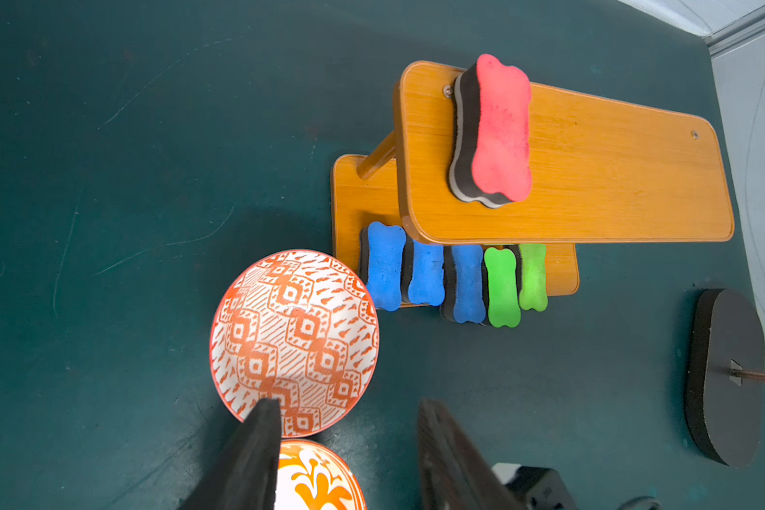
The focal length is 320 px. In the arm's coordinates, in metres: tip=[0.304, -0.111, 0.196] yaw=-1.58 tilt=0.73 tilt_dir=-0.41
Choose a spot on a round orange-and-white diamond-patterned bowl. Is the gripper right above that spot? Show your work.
Round orange-and-white diamond-patterned bowl: pixel (293, 342)
Spot straight below the gripper: (279, 346)
Gap right in the picture ≈ 0.012 m
Gap up in the picture ≈ 0.003 m
Picture right, in the arm's axes = (cos(yaw), sin(yaw)) = (cos(-1.58), sin(-1.58)) = (-0.009, -1.000)
Picture up, in the arm's axes = (-sin(yaw), cos(yaw)) = (1.000, -0.009)
Move = gap right × picture right + gap up × picture up = 0.012 × (-0.009, -1.000) + 0.003 × (1.000, -0.009) = (0.003, -0.012) m
New position = tip + move = (0.304, -0.111) + (0.003, -0.012) = (0.307, -0.123) m
Length of the move = √(0.003² + (-0.012)²) = 0.012 m
Lined up (within 0.02 m)? 0.012 < 0.02, so yes
